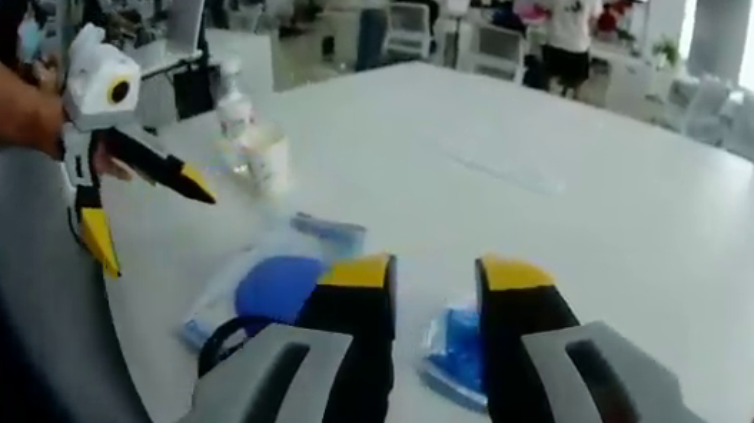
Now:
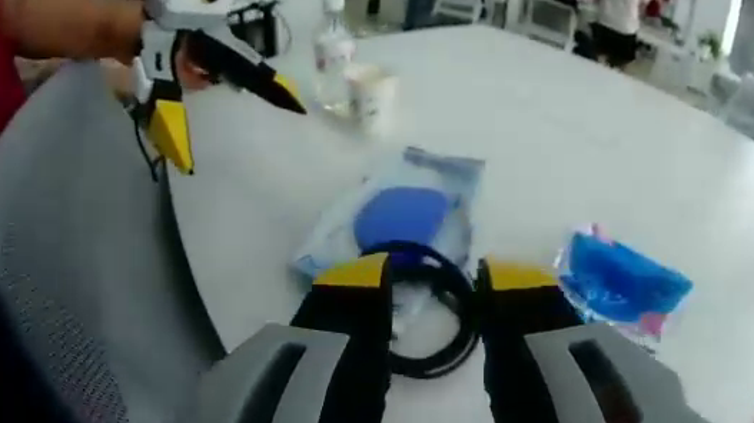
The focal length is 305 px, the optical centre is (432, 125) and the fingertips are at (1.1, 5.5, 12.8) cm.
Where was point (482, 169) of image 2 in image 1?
[363, 235]
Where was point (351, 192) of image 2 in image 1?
[235, 261]
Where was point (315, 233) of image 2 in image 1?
[199, 302]
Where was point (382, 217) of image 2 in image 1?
[261, 287]
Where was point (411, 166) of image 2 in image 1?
[296, 233]
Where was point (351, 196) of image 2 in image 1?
[234, 265]
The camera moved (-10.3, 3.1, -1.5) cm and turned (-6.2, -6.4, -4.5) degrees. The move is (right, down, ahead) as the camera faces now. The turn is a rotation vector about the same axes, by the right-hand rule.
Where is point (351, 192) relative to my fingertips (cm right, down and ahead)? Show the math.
Same point in image 1: (235, 261)
Lens distortion: too large to triangulate
Depth: about 29.4 cm
Right of the camera: about -8.2 cm
Down from the camera: about 6.7 cm
Offset = (right, down, depth) - fingertips = (-8.2, 6.7, 29.4) - (1.1, 5.5, 12.8) = (-9.3, 1.2, 16.6) cm
Between the fingers? no
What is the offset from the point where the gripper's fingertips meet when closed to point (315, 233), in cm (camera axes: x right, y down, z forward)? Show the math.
Same point in image 1: (199, 302)
Lens distortion: too large to triangulate
Depth: about 23.6 cm
Right of the camera: about -10.0 cm
Down from the camera: about 9.3 cm
Offset = (right, down, depth) - fingertips = (-10.0, 9.3, 23.6) - (1.1, 5.5, 12.8) = (-11.1, 3.8, 10.8) cm
Between the fingers? no
